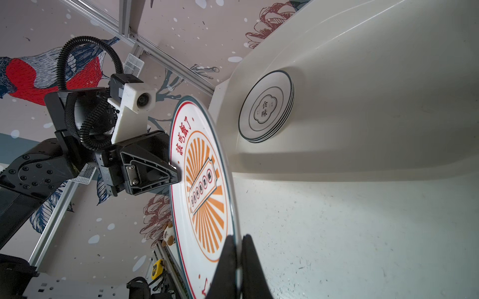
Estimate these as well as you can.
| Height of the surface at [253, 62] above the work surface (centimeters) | 6 |
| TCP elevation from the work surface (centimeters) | 22 |
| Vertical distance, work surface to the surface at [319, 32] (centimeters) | 3 |
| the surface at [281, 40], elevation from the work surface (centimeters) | 6 |
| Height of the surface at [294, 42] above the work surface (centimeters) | 4 |
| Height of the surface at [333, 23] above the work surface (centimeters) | 3 |
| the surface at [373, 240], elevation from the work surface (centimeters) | 0 |
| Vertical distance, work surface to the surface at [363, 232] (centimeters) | 0 |
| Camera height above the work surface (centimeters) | 28 |
